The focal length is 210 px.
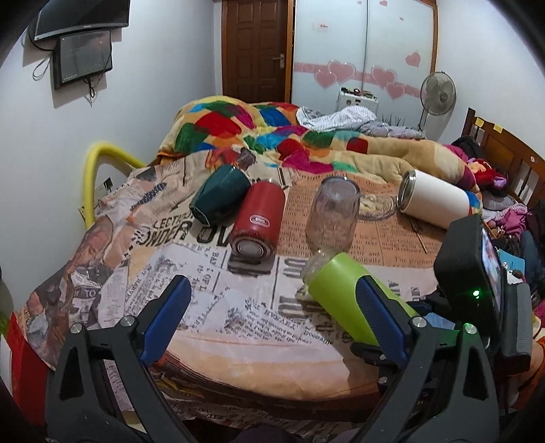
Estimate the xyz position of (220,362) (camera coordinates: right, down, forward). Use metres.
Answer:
(-0.055, 0.148, 0.176)

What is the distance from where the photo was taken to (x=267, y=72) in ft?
7.194

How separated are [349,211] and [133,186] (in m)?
0.600

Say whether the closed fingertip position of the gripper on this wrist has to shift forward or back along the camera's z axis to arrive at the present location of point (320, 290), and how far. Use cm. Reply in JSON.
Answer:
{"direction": "forward", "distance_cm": 6.5}

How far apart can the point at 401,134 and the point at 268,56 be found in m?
2.245

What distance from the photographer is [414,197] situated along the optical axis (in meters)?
0.287

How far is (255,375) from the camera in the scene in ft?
0.550

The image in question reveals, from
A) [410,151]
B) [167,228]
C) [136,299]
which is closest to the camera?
[136,299]

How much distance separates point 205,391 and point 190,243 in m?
0.210

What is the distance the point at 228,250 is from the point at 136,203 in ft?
1.117

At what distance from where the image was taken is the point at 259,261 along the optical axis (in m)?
0.273

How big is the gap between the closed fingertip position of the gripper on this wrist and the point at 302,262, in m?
0.147

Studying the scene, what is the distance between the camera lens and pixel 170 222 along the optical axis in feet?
1.220

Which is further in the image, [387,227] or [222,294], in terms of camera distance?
[387,227]

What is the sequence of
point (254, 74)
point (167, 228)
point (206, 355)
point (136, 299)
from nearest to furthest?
point (206, 355) → point (136, 299) → point (167, 228) → point (254, 74)

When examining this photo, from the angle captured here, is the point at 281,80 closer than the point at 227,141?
No

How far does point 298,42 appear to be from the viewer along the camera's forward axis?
1.469 metres

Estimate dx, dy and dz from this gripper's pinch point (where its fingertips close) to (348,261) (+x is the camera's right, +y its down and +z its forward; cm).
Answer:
(7.7, 0.8, 6.9)

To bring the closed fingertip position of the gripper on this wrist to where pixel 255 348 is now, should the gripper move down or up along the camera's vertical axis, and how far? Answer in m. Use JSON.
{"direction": "down", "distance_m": 0.100}

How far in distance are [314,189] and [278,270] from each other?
0.188 m

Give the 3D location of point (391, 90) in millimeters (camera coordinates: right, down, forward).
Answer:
(1204, -1318, 1573)

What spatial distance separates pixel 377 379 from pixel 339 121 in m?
1.037

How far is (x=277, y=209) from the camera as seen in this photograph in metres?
0.281

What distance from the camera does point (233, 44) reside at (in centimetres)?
194.8

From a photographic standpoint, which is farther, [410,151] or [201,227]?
[410,151]

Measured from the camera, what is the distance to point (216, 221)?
30.7 centimetres

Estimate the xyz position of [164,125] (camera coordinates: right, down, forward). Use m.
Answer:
(-0.947, -0.818, 1.516)
